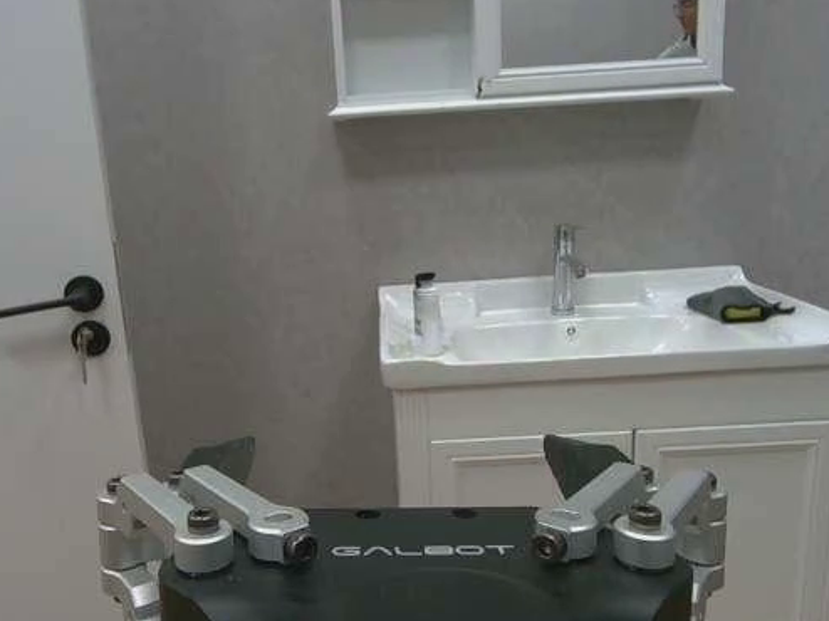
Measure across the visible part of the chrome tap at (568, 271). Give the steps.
True size ≈ 18.8 cm
Edges: (567, 315), (571, 226)
Size in the image = √((571 − 567)² + (315 − 226)²) = 89 px
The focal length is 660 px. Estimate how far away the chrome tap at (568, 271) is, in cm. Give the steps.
Distance from the camera = focal length × true size ÷ size in the image = 660 × 18.8 ÷ 89 = 139.4 cm
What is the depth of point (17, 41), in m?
0.888
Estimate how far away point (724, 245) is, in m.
1.420
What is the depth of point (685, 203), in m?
1.403
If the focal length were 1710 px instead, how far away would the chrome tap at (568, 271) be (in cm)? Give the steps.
Distance from the camera = focal length × true size ÷ size in the image = 1710 × 18.8 ÷ 89 = 361.2 cm
